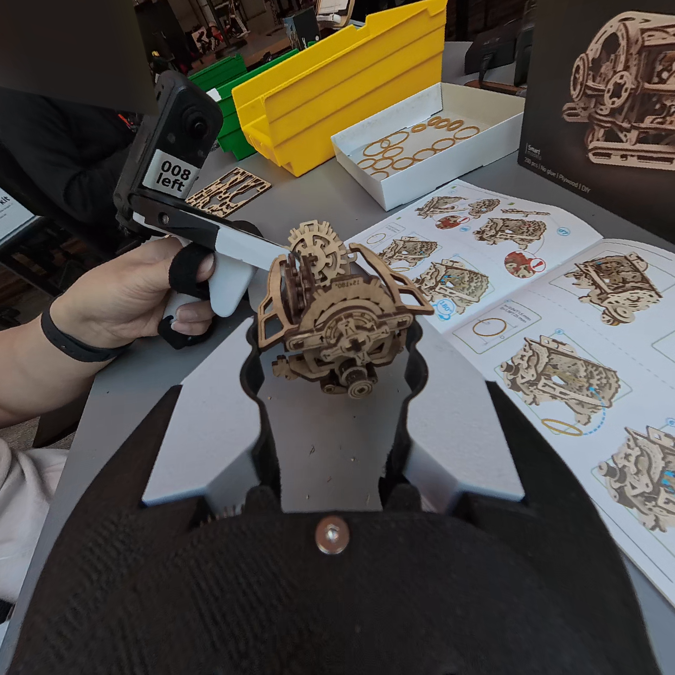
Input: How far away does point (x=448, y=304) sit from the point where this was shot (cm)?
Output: approximately 19.4 centimeters
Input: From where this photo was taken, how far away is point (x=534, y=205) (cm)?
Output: approximately 22.4 centimeters
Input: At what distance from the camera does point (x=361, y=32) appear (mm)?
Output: approximately 503 millimeters
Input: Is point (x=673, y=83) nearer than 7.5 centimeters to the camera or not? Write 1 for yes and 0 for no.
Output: 0
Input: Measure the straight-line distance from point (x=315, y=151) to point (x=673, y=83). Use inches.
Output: approximately 14.4 inches
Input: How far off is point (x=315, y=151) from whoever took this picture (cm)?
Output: approximately 41.5 centimeters
